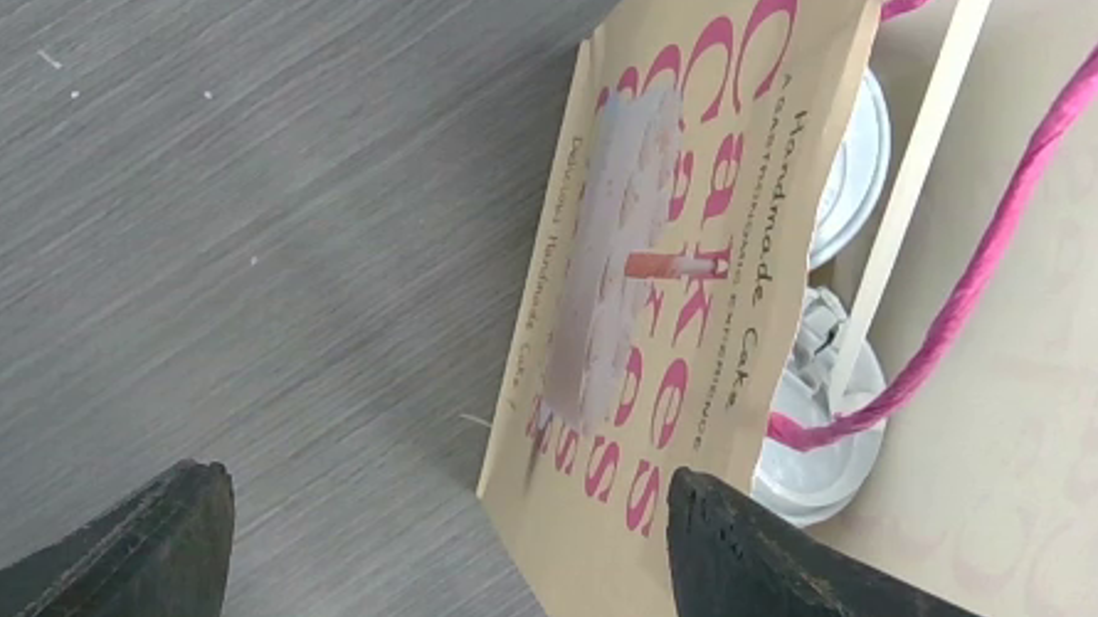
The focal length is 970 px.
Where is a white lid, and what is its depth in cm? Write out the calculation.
Position in the image: (857, 173)
Opposite edges: (830, 258), (883, 99)
Size in the image = √((883 − 830)² + (258 − 99)²) = 168 px
True size ≈ 5.3 cm
Distance from the camera = focal length × true size / size in the image = 970 × 5.3 / 168 = 30.6 cm
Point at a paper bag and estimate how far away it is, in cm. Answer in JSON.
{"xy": [716, 85], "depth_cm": 23.9}
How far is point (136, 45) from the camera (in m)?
0.41
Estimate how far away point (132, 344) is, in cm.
42.2
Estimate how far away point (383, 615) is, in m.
0.44
